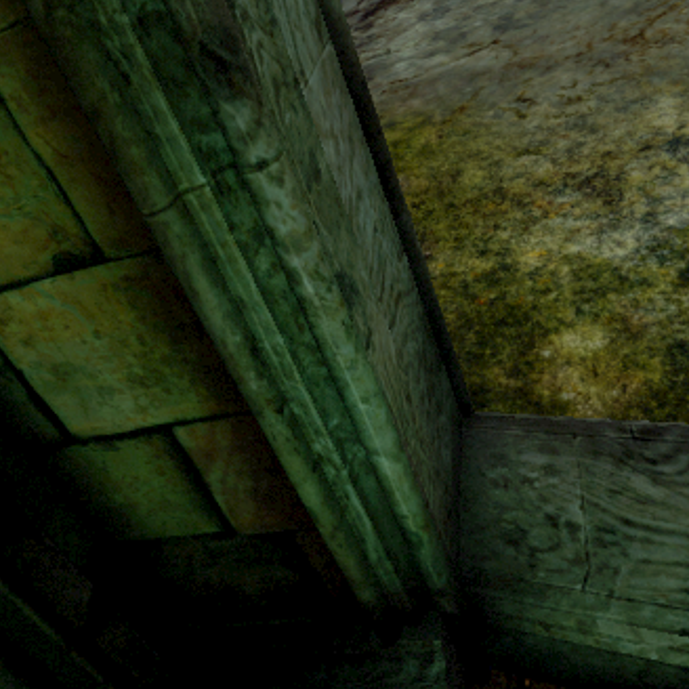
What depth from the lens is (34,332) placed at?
1.25 metres

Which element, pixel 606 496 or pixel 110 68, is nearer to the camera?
pixel 110 68

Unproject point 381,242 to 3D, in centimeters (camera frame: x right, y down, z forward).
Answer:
(8, -25, 160)

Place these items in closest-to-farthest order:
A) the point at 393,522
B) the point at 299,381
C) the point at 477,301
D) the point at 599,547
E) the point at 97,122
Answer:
the point at 97,122 < the point at 299,381 < the point at 393,522 < the point at 599,547 < the point at 477,301

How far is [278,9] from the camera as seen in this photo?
1.12 m

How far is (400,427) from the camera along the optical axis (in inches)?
60.8

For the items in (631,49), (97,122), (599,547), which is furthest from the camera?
(631,49)

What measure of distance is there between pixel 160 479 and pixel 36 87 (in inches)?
36.3

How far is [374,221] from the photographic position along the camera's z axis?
1566mm

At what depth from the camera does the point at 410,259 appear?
6.04ft

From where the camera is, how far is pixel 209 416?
1380 mm

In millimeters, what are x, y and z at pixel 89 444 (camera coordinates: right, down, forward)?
(-572, 218, 1464)

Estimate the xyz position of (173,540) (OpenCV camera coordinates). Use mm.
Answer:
(-438, 487, 1699)

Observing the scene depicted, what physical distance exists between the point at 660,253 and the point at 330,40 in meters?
2.20

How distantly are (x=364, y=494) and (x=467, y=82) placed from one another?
13.1 ft

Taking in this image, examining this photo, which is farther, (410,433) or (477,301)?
(477,301)

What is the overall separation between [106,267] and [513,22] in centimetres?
518

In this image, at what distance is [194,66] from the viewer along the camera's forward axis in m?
0.87

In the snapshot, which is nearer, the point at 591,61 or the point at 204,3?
the point at 204,3

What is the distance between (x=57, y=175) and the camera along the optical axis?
1.01 meters

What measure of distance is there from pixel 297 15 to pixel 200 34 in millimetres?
441

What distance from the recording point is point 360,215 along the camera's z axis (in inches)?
57.2

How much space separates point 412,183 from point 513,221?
0.74 m
